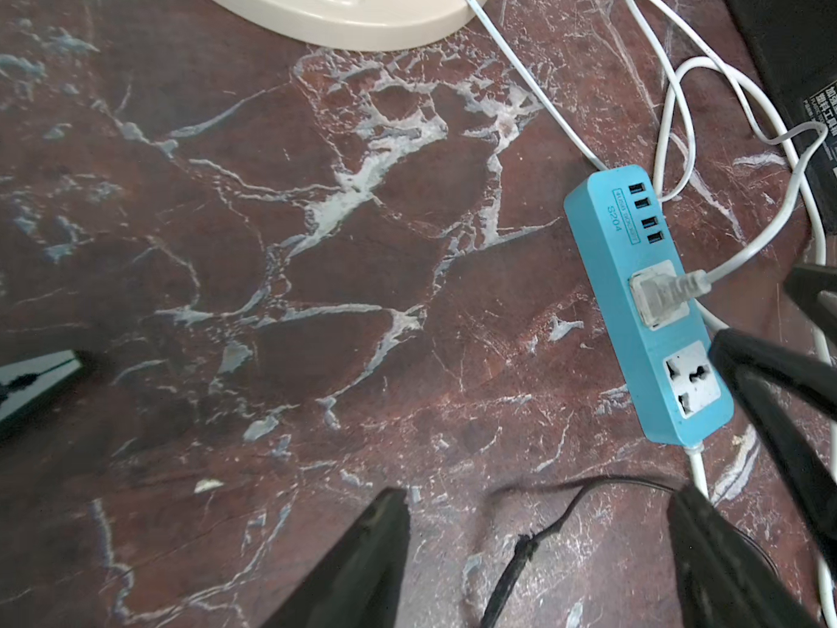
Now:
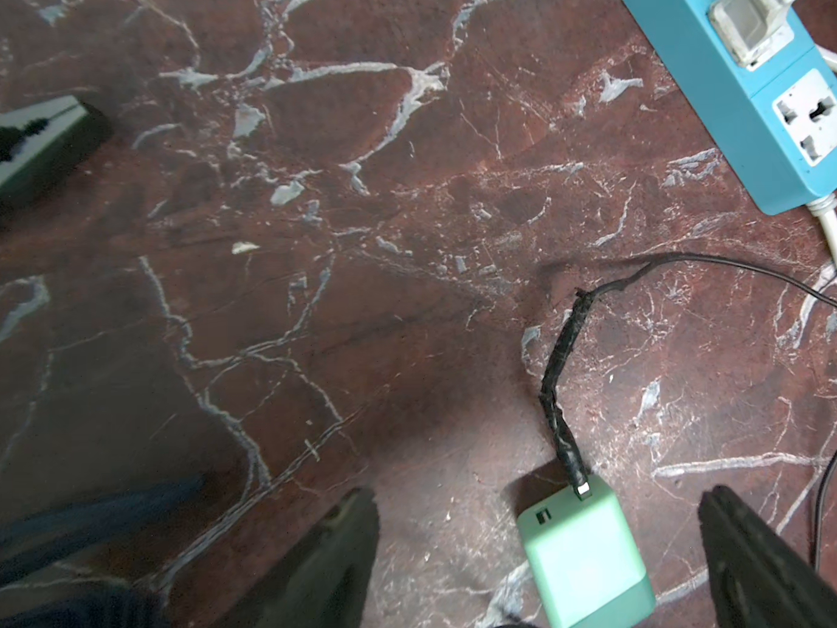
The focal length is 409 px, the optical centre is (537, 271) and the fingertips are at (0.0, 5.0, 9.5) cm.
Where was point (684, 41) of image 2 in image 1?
[611, 297]
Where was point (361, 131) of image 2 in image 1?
[341, 367]
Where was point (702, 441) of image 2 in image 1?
out of view
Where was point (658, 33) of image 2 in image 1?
[597, 286]
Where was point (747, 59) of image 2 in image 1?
[650, 322]
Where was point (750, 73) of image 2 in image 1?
[651, 333]
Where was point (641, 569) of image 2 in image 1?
out of view
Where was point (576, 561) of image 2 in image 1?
out of view
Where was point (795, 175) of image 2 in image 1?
[671, 423]
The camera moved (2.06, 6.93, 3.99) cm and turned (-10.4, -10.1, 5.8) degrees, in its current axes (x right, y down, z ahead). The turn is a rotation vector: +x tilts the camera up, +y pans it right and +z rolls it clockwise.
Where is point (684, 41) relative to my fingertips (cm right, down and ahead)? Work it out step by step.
Same point in image 1: (611, 297)
Lens distortion: small, but non-square pixels can throw off triangulation
Depth ≈ 19.3 cm
Right of the camera ≈ 6.9 cm
Down from the camera ≈ -10.2 cm
Offset = (right, down, depth) - fingertips = (6.9, -10.2, 19.3) - (0.0, 5.0, 9.5) = (6.9, -15.2, 9.8) cm
Would closing now pinch that exact spot? no
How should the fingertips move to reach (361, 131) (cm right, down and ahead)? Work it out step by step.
Same point in image 1: (341, 367)
Lens distortion: small, but non-square pixels can throw off triangulation
Depth ≈ 17.5 cm
Right of the camera ≈ -7.5 cm
Down from the camera ≈ -5.6 cm
Offset = (right, down, depth) - fingertips = (-7.5, -5.6, 17.5) - (0.0, 5.0, 9.5) = (-7.5, -10.6, 8.0) cm
Would closing now pinch that exact spot? no
